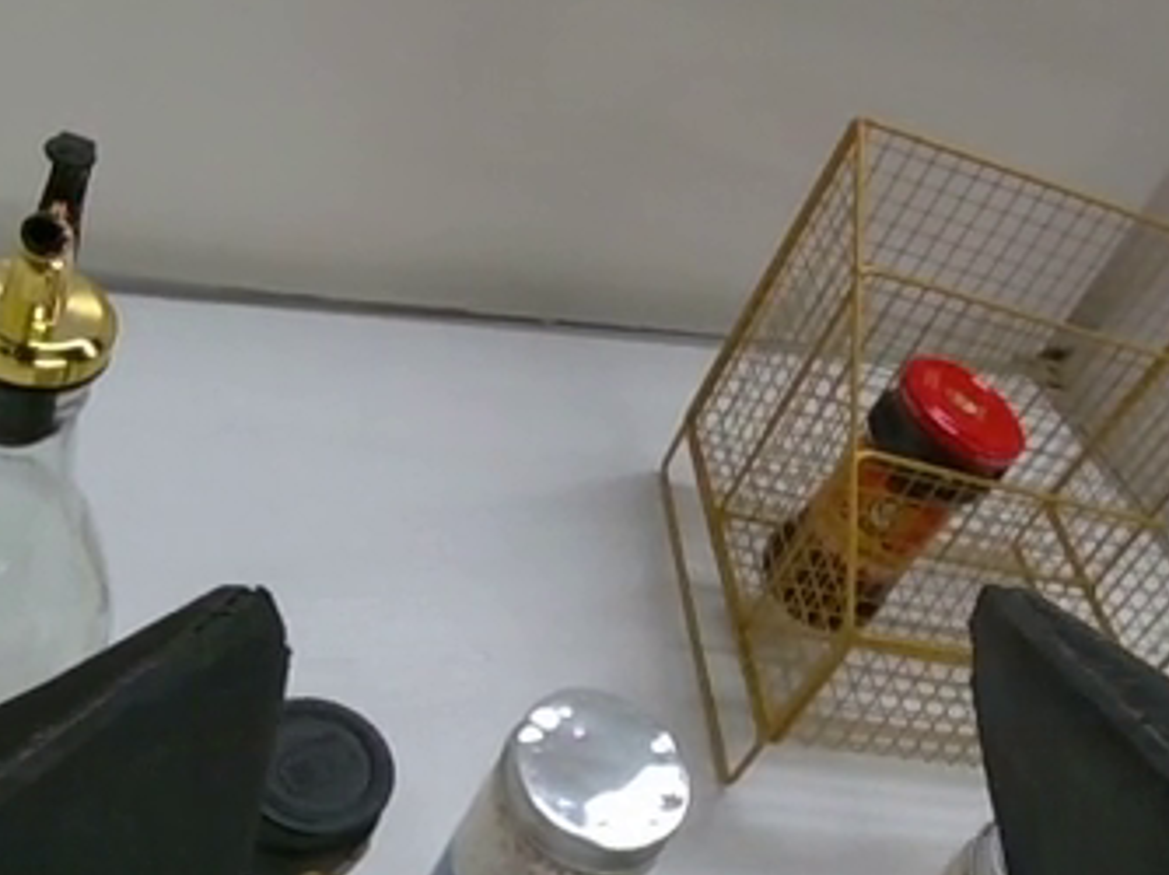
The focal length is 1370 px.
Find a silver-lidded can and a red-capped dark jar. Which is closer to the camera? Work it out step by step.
Silver-lidded can: at (586, 796), depth ≈ 40.3 cm
Red-capped dark jar: at (943, 435), depth ≈ 59.9 cm
Compare the depths: 40.3 < 59.9
Closer to the camera: silver-lidded can
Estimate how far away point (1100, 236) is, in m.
1.027
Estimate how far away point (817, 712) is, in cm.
68.9
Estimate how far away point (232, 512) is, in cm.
62.5
